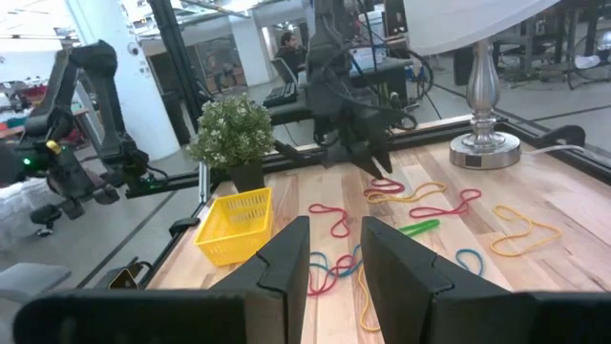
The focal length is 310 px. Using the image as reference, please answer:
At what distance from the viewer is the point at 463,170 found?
60.4 centimetres

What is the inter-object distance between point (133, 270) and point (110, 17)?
12.307ft

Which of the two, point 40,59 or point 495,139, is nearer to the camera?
point 495,139

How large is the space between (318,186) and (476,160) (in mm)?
316

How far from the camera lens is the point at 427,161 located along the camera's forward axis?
676mm

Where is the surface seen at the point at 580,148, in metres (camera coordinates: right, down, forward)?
(0.487, -0.046, 0.546)

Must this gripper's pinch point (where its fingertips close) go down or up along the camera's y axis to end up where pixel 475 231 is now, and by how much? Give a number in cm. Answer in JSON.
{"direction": "down", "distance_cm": 6.2}

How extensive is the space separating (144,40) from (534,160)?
4.307 metres

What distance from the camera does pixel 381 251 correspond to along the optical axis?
0.084 metres

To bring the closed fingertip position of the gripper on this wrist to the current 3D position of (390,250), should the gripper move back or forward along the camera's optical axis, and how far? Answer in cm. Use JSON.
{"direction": "back", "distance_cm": 3.1}

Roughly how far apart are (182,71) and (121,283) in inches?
20.63

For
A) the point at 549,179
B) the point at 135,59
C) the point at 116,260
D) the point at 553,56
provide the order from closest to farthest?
the point at 549,179, the point at 116,260, the point at 135,59, the point at 553,56

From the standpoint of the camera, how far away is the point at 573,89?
3414 mm

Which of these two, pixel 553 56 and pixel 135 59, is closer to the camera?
pixel 135 59

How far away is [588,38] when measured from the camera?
3.671 meters

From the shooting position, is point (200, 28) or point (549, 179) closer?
point (549, 179)

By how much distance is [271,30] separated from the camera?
160.39 inches

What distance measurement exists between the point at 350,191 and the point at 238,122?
0.873ft

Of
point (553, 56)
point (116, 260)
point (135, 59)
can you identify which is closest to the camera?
point (116, 260)

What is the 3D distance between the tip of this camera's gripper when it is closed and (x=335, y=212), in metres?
0.460

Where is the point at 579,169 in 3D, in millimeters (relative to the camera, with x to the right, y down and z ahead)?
(460, -8, 519)

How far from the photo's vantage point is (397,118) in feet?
1.899

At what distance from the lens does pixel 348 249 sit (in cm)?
45.8

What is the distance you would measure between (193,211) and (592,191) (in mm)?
766

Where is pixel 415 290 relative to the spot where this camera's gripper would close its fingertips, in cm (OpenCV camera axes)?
(1.2, 0.6, -4.4)

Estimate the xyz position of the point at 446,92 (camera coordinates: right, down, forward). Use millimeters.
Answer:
(1792, -1057, 3977)

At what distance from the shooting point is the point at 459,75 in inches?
157.81
